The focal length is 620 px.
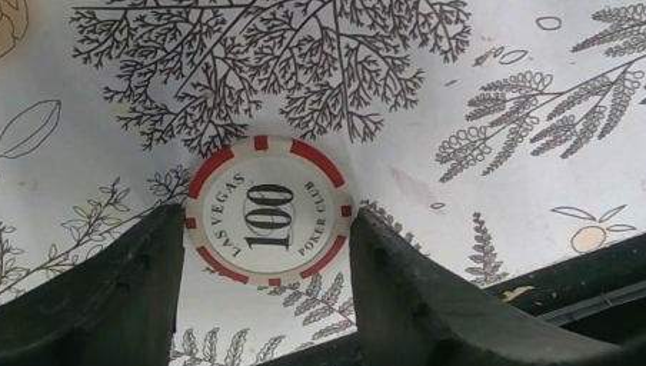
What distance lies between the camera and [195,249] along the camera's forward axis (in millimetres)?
153

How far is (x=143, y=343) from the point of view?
105 mm

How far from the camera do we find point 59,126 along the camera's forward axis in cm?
13.7

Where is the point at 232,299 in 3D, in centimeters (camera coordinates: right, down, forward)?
(-2.4, 3.0, 16.2)

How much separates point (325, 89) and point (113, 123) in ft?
0.162

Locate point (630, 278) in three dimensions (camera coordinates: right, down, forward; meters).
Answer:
(0.083, 0.025, 0.175)

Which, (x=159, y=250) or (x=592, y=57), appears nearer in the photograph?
(x=159, y=250)

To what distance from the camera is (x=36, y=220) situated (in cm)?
14.7

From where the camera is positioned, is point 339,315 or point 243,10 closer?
point 243,10

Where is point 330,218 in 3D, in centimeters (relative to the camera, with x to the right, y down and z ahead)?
(0.1, 0.8, 15.1)

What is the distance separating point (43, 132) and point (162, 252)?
1.76 inches

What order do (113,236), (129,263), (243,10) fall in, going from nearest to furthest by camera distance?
(129,263), (243,10), (113,236)

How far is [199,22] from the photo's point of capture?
13.0 centimetres

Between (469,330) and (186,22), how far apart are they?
0.088 m

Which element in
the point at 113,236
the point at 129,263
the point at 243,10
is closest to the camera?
the point at 129,263

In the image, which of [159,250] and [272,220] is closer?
[159,250]

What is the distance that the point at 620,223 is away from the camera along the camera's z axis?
16.1 centimetres

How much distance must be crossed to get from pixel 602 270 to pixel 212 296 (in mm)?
105

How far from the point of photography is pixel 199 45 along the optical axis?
132mm

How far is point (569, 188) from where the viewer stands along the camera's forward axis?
0.155 meters

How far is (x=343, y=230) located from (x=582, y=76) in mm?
65

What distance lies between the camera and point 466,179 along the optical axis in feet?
0.498
